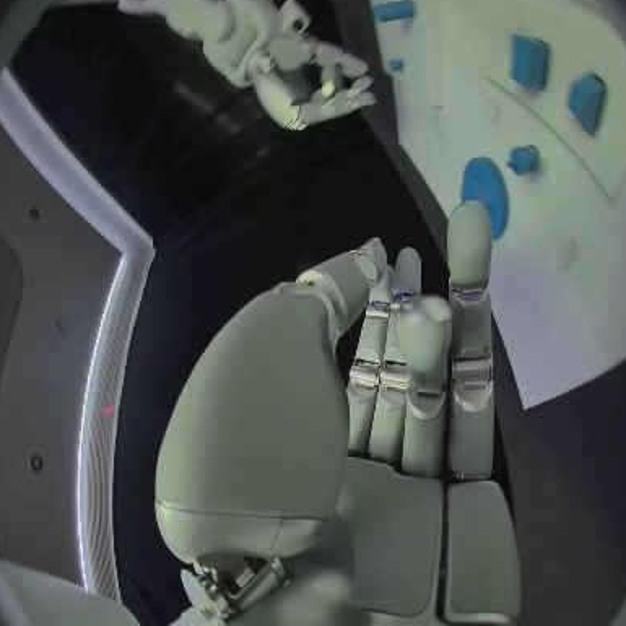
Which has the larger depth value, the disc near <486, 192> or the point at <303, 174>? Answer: point at <303, 174>
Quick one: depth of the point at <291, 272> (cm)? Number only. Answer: 73
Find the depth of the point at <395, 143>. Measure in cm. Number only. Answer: 35
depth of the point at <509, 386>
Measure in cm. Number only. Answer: 18
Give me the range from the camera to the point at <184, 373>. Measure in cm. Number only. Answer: 78
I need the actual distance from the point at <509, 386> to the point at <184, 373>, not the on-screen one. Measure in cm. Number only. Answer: 94
